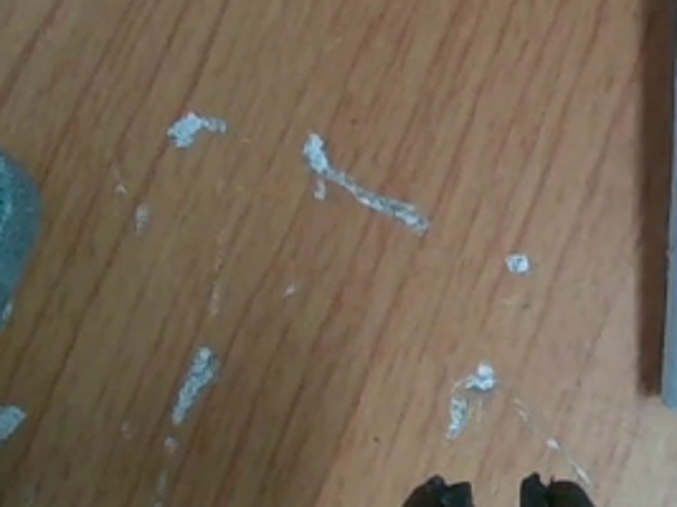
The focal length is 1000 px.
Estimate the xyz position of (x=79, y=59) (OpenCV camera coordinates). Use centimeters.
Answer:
(-3.5, -2.7, 14.0)

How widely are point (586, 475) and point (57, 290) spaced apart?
77 mm

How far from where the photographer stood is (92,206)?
140 millimetres

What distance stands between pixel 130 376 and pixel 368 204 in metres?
0.04

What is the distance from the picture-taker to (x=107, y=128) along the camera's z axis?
140 millimetres

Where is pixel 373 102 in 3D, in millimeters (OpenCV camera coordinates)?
(5, -21, 140)

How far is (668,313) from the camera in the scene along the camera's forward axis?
0.14 metres

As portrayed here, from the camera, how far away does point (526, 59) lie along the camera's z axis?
0.14 metres

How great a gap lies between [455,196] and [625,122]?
27mm

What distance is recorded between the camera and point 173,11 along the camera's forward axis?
0.14 m

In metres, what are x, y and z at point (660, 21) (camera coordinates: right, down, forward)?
(0.047, -0.034, 0.140)

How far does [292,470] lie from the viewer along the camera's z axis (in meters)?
0.14

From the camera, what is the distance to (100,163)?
140 mm

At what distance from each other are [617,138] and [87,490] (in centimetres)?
8.7

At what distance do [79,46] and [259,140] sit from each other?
0.03m

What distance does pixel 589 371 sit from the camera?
13.9 centimetres

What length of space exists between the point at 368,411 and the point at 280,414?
0.039ft

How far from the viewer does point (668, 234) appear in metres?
0.14
